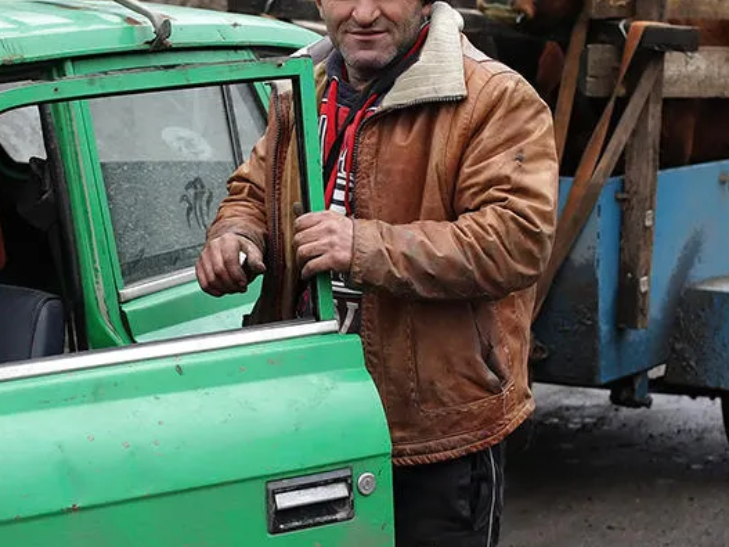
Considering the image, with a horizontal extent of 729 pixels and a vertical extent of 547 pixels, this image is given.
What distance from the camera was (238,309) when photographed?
175 inches

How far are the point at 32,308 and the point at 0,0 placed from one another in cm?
74

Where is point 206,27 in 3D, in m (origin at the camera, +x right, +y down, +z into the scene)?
(-0.41, -0.65, 4.16)

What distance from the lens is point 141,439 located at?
2848mm

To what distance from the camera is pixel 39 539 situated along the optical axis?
2743 mm

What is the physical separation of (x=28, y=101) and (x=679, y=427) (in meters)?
5.24

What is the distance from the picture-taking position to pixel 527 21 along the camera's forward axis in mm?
6931

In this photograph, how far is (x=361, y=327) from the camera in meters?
3.17

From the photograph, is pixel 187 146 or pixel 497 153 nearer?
pixel 497 153

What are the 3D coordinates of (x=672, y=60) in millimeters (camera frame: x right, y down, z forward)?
(1267, -875, 6387)

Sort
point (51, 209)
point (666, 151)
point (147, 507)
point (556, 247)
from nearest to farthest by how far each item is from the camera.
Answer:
point (147, 507), point (51, 209), point (556, 247), point (666, 151)

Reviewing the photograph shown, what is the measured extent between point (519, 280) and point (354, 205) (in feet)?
1.25

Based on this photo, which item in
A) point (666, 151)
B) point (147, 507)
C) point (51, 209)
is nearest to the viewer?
point (147, 507)

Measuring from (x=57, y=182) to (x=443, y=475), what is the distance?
1256mm

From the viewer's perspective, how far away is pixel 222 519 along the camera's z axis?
9.50 feet

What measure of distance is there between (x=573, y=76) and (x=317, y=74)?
315 centimetres

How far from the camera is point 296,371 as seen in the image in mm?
3053

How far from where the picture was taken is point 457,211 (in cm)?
313

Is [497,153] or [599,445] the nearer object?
[497,153]

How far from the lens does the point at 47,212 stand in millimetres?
4102

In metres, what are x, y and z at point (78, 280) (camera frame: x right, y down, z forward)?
(-0.67, 0.01, 3.81)

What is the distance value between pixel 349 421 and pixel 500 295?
38cm

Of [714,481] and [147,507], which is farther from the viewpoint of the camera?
[714,481]
